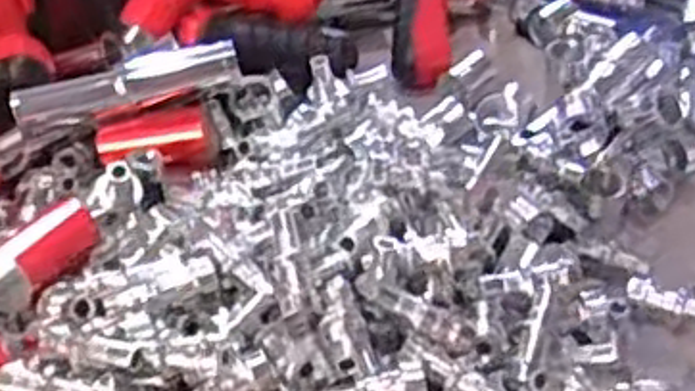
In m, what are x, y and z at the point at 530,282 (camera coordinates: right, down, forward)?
(0.091, 0.043, 0.533)

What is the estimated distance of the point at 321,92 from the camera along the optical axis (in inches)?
26.02

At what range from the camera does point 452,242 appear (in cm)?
52.3

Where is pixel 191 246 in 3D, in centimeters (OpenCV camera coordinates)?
(-7.5, 2.4, 52.3)

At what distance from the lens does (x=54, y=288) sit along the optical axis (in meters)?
0.504

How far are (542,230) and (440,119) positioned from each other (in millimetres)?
96

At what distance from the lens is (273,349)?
1.607 feet

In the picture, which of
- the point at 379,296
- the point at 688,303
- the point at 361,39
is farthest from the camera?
the point at 361,39

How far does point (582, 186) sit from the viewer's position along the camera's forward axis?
62.8 cm

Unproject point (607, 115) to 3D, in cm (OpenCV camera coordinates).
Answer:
(16.6, -5.1, 67.8)

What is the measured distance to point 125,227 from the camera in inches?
22.17

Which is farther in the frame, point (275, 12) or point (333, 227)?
point (275, 12)

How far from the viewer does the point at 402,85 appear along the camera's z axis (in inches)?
29.78

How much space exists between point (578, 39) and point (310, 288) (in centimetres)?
36.3

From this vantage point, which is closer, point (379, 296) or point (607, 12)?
point (379, 296)

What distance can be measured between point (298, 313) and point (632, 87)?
1.043 feet

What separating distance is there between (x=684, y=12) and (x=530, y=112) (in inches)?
6.82

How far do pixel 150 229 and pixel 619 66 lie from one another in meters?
0.335

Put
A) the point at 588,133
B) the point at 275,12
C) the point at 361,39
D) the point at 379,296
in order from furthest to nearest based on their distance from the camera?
the point at 361,39
the point at 275,12
the point at 588,133
the point at 379,296

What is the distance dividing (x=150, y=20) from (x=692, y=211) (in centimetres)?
36.3

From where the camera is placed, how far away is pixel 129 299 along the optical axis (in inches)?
19.49

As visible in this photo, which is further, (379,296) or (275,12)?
(275,12)

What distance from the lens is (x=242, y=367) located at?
0.471m
